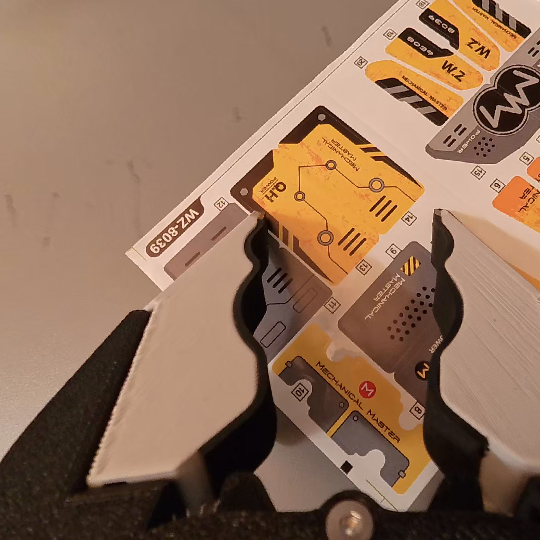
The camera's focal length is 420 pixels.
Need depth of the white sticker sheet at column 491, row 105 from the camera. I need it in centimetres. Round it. 15 cm
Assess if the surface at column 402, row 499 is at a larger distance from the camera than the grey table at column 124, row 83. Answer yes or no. No
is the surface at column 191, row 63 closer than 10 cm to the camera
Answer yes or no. No
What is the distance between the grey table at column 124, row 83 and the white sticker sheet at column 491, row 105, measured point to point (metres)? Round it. 0.15 m
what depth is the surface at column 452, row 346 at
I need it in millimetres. 77 mm
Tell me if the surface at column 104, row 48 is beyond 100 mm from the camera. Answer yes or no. Yes
